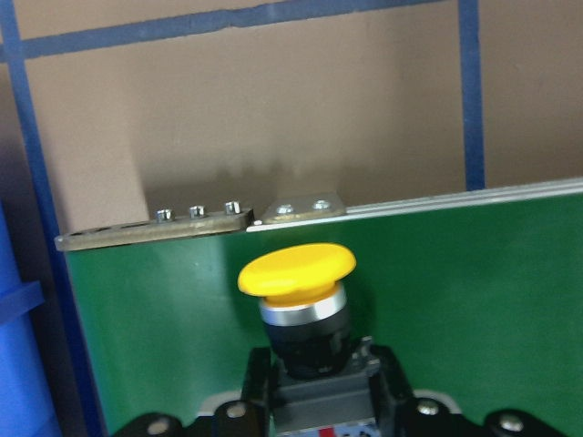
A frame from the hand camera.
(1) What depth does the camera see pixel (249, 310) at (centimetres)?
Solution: ~17.3 centimetres
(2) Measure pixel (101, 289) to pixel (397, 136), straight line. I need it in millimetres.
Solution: ~161 millimetres
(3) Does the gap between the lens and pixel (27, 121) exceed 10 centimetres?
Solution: yes
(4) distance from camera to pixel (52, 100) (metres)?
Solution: ~0.232 metres
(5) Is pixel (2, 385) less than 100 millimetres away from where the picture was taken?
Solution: no
